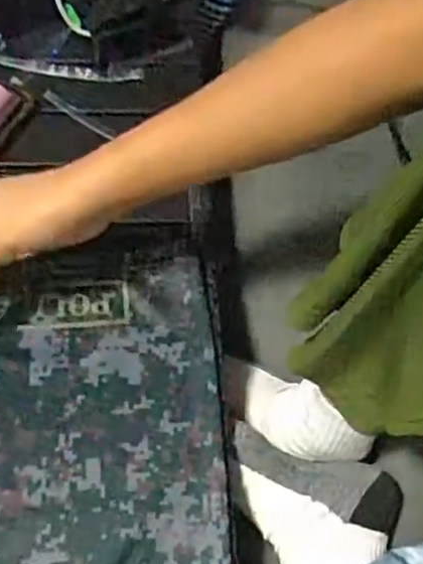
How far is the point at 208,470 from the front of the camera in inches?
17.47

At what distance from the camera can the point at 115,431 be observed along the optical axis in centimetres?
45.6

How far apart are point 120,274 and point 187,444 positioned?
150 millimetres

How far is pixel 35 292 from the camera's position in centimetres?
50.6

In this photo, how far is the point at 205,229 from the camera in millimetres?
557

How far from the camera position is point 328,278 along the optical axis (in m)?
0.32

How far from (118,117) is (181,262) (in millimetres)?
173

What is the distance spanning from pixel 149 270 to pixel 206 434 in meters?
0.14

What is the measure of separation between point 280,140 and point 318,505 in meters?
0.27

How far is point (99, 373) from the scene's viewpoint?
0.48 meters

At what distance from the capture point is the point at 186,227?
0.55 metres

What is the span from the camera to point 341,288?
1.056ft

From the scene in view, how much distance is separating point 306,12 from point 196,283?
0.41 meters

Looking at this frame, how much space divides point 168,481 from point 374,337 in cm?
19.0

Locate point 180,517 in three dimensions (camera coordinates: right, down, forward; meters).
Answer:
(-0.022, 0.168, 0.427)

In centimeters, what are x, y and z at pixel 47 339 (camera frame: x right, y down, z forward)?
(-12.7, 4.8, 49.2)

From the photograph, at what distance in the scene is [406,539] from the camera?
541 mm

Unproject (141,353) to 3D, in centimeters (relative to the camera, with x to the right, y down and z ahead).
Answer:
(-5.5, 5.8, 49.1)
